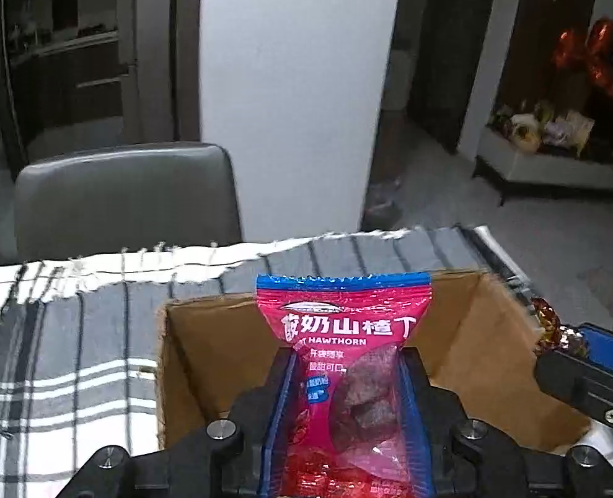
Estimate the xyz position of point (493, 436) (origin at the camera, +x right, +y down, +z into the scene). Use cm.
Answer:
(4.0, 4.1, 6.8)

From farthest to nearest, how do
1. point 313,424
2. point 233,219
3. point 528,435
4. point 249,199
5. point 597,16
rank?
1. point 597,16
2. point 249,199
3. point 233,219
4. point 528,435
5. point 313,424

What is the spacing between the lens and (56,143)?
8.179ft

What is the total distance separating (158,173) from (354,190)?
1.010 m

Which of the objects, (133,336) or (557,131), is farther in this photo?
(557,131)

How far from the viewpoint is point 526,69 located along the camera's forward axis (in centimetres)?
190.6

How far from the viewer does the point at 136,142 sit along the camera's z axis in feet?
4.591

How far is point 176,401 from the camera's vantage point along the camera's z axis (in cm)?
19.8

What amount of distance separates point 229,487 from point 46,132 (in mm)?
3601

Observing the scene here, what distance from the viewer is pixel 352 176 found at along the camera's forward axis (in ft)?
4.557

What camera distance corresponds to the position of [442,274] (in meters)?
0.254

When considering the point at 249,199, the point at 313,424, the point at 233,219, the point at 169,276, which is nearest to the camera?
the point at 313,424

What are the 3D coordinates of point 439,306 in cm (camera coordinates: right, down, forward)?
(10.0, 4.3, 27.2)

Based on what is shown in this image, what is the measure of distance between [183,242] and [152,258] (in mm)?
60

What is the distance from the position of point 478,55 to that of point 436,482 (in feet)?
9.027

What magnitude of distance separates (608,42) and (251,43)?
239.1 cm

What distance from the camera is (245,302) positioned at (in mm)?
229

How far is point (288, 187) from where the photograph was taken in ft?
4.489

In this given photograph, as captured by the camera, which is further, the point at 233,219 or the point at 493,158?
the point at 493,158

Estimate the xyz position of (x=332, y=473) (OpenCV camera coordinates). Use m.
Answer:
(0.006, 0.066, 0.099)

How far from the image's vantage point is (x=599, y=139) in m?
2.117

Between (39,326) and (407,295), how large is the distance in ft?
1.469

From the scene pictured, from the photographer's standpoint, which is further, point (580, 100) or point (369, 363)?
point (580, 100)
